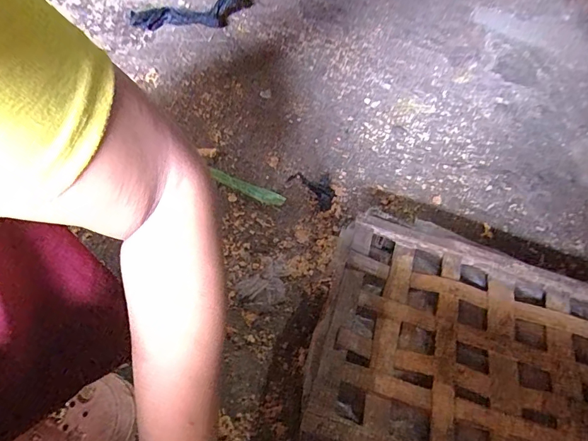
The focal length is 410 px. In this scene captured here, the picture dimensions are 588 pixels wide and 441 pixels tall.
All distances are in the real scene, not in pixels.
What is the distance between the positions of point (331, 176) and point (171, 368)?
61.2 cm

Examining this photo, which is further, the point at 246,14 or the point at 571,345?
the point at 246,14

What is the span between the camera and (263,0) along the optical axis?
1.144 metres

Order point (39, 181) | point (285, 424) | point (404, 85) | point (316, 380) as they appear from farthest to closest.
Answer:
point (404, 85) → point (285, 424) → point (316, 380) → point (39, 181)

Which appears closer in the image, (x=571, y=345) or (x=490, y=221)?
(x=571, y=345)

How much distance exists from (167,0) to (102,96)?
104.8 centimetres

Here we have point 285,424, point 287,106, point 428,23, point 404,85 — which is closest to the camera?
point 285,424

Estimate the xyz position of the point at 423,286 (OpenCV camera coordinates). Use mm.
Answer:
(179, 91, 565)

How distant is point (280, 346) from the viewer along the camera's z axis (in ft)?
1.989

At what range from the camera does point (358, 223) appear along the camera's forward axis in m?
0.614

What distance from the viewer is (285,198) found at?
769 mm

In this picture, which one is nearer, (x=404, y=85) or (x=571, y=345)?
(x=571, y=345)

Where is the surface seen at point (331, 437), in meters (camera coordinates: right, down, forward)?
(0.040, 0.228, 0.426)

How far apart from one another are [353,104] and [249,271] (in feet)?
1.665

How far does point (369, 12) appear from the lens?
3.902 feet

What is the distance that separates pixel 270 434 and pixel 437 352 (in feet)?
0.775

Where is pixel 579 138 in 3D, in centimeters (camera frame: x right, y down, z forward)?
(63.9, -18.2, 92.2)

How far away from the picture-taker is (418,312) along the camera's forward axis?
542 millimetres

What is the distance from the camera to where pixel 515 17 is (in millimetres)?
1240

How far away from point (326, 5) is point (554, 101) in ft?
2.070

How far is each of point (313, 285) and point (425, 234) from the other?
0.641 feet

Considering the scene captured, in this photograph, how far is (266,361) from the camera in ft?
1.935

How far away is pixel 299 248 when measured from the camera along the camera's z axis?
721mm
